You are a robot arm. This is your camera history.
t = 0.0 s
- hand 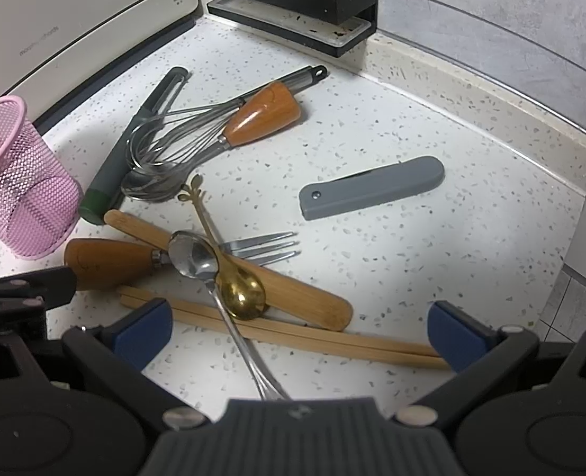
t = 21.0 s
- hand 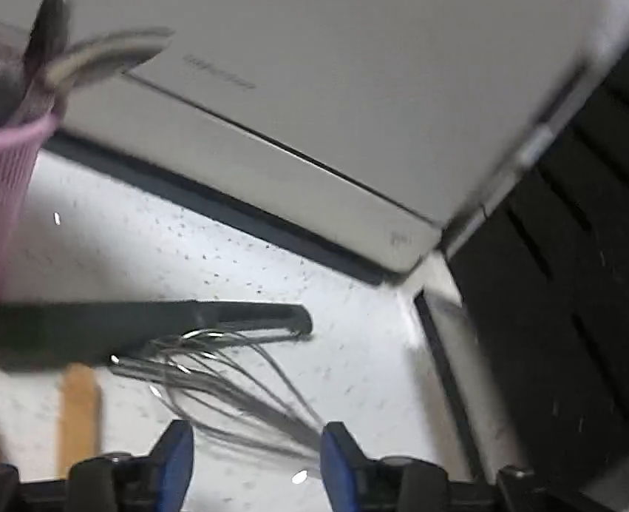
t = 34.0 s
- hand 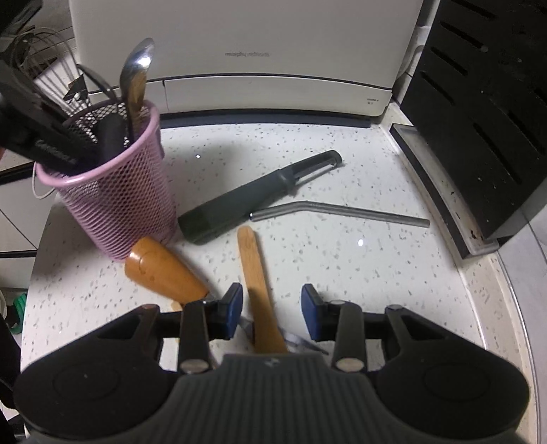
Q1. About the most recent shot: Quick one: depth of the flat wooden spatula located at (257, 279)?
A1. around 7.3 inches

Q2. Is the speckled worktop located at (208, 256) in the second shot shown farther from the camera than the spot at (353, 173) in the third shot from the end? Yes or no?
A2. yes

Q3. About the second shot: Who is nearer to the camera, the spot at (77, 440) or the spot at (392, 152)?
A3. the spot at (77, 440)

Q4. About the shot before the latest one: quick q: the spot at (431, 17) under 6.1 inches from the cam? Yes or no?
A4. no

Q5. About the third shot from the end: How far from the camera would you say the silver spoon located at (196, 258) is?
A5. around 9.1 inches

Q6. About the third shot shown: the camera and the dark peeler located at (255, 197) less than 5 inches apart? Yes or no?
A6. no

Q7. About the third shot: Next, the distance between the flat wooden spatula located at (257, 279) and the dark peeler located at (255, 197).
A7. around 2.7 inches

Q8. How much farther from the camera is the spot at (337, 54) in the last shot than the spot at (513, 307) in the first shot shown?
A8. 1.3 inches

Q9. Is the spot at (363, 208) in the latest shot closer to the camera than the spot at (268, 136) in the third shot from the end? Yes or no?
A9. yes

